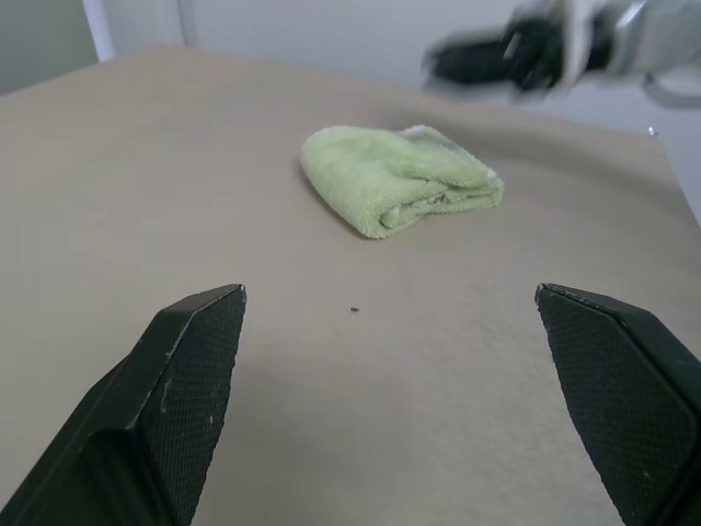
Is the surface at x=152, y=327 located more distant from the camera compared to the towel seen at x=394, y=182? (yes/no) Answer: No
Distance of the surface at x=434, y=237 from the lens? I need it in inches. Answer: ~14.4in
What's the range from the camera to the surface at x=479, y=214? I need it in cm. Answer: ~39.9cm
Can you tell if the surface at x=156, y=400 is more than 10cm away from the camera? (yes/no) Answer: No
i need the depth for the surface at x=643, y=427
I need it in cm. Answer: ~6.6cm
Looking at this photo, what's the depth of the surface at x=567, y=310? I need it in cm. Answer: ~8.9cm
